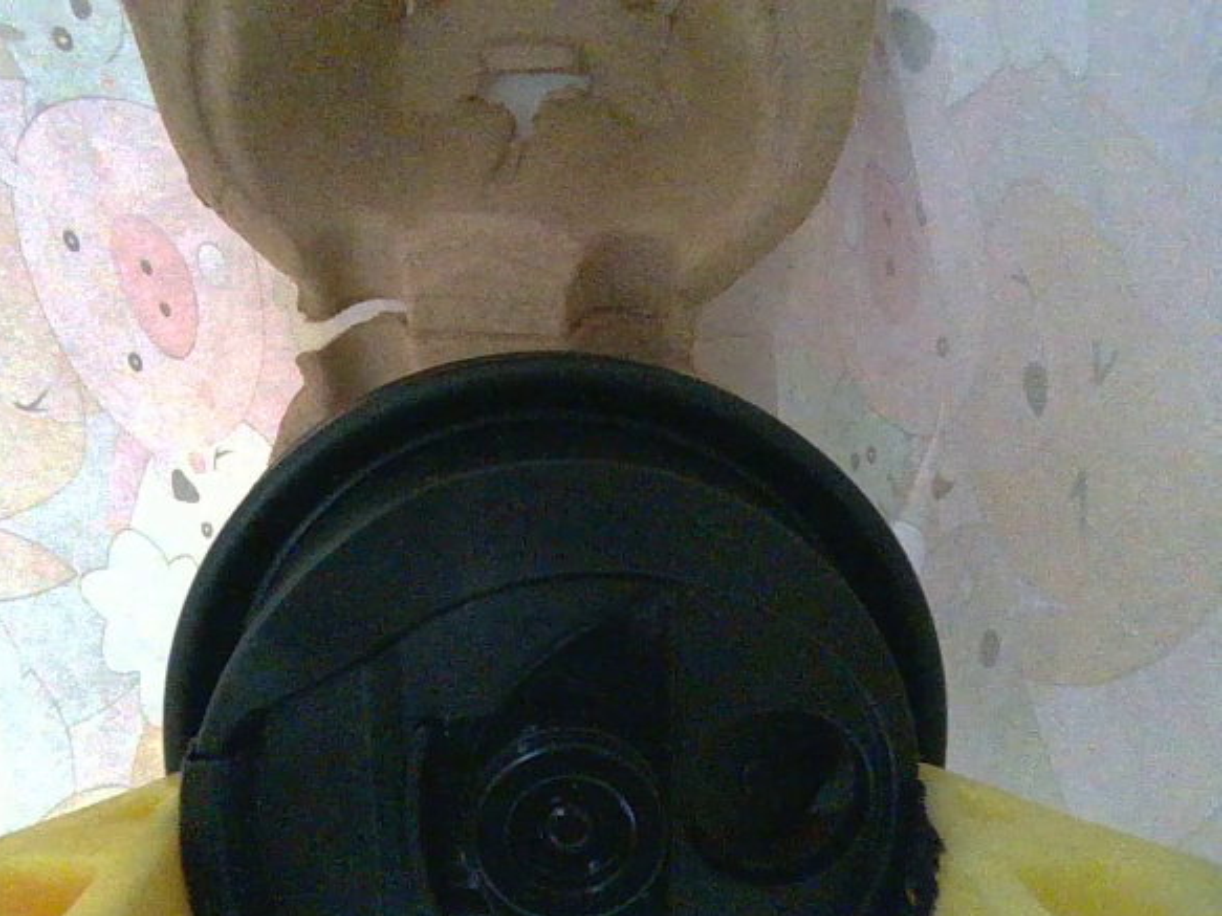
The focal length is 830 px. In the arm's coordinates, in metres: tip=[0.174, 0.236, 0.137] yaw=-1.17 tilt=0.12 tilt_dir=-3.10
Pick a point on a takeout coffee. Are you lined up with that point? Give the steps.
Takeout coffee: pixel (562, 713)
Where the gripper would land: (554, 816)
Error right in the picture ~ 0.001 m
Error up in the picture ~ 0.022 m
Picture right, in the arm's axes = (cos(yaw), sin(yaw)) = (cos(-1.17), sin(-1.17)) = (0.390, -0.921)
Picture up, in the arm's axes = (-sin(yaw), cos(yaw)) = (0.921, 0.390)
Move = error right * picture right + error up * picture up = 0.001 * (0.390, -0.921) + 0.022 * (0.921, 0.390) = (0.021, 0.008) m
Goal = tip + move = (0.174, 0.236) + (0.021, 0.008) = (0.195, 0.244) m
Distance to move = sqrt(0.021**2 + 0.008**2) = 0.022 m
Lined up (within 0.02 m)? 0.022 >= 0.02, so no
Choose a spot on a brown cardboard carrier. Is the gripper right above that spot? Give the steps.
Brown cardboard carrier: pixel (510, 147)
Where the gripper would land: (554, 816)
Error right in the picture ~ -0.009 m
Error up in the picture ~ 0.058 m
Picture right, in the arm's axes = (cos(yaw), sin(yaw)) = (cos(-1.17), sin(-1.17)) = (0.390, -0.921)
Picture up, in the arm's axes = (-sin(yaw), cos(yaw)) = (0.921, 0.390)
Move = error right * picture right + error up * picture up = -0.009 * (0.390, -0.921) + 0.058 * (0.921, 0.390) = (0.050, 0.031) m
Goal = tip + move = (0.174, 0.236) + (0.050, 0.031) = (0.224, 0.267) m
Distance to move = sqrt(0.050**2 + 0.031**2) = 0.059 m
Lined up (within 0.02 m)? 0.059 >= 0.02, so no
